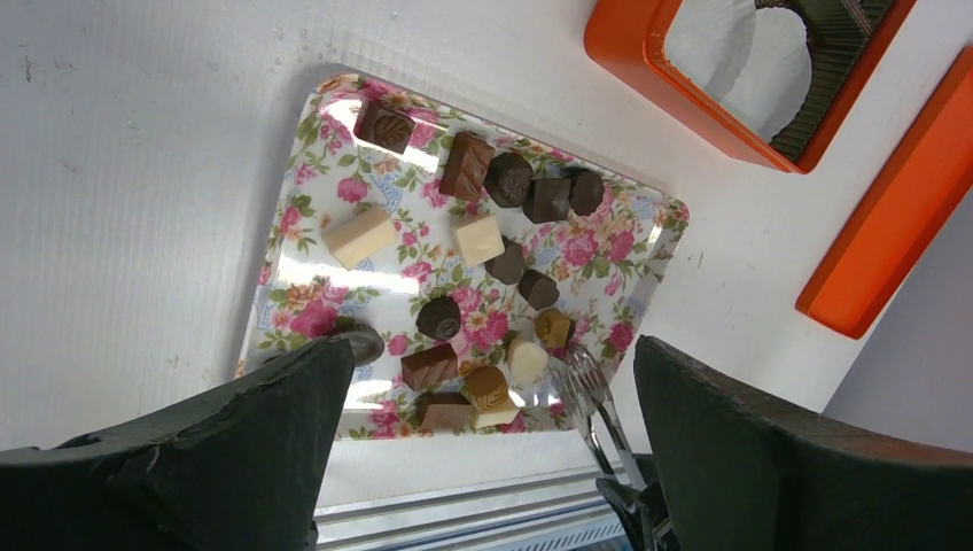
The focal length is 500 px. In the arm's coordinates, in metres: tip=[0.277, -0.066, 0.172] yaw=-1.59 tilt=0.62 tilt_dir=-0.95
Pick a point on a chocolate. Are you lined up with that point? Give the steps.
Chocolate: at (464, 172)
Going straight down, the gripper lands at: (348, 190)
Gap right in the picture ≈ 0.061 m
Gap up in the picture ≈ 0.004 m
Picture right, in the arm's axes = (cos(yaw), sin(yaw)) = (cos(-1.59), sin(-1.59)) = (-0.019, -1.000)
Picture up, in the arm's axes = (-sin(yaw), cos(yaw)) = (1.000, -0.019)
Move = gap right × picture right + gap up × picture up = 0.061 × (-0.019, -1.000) + 0.004 × (1.000, -0.019) = (0.003, -0.061) m
Target = tip + move = (0.277, -0.066) + (0.003, -0.061) = (0.280, -0.127) m
Distance to move = √(0.003² + (-0.061)²) = 0.061 m
Lined up (within 0.02 m)? 0.061 ≥ 0.02, so no
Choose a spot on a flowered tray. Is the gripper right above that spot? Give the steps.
Flowered tray: at (602, 253)
Going straight down, the gripper lands at: (348, 190)
Gap right in the picture ≈ 0.181 m
Gap up in the picture ≈ -0.081 m
Picture right, in the arm's axes = (cos(yaw), sin(yaw)) = (cos(-1.59), sin(-1.59)) = (-0.019, -1.000)
Picture up, in the arm's axes = (-sin(yaw), cos(yaw)) = (1.000, -0.019)
Move = gap right × picture right + gap up × picture up = 0.181 × (-0.019, -1.000) + (-0.081) × (1.000, -0.019) = (-0.084, -0.179) m
Target = tip + move = (0.277, -0.066) + (-0.084, -0.179) = (0.193, -0.245) m
Distance to move = √((-0.084)² + (-0.179)²) = 0.198 m
Lined up (within 0.02 m)? 0.198 ≥ 0.02, so no
